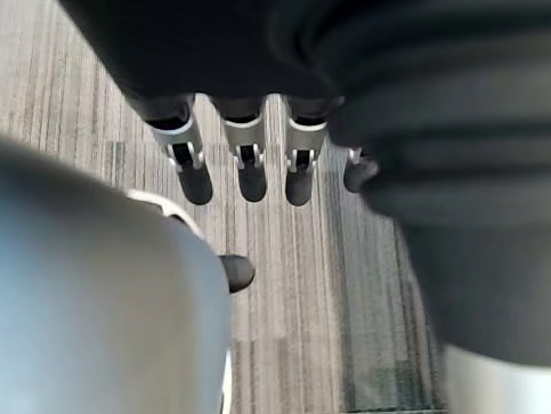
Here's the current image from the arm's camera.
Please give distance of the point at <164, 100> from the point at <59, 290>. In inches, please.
2.7 inches

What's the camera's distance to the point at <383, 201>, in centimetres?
6.4 centimetres

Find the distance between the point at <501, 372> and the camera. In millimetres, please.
59 millimetres

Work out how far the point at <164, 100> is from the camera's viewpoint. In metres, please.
0.106 metres

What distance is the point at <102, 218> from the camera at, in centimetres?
12.9 centimetres

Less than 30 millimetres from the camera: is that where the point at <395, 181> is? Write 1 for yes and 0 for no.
0

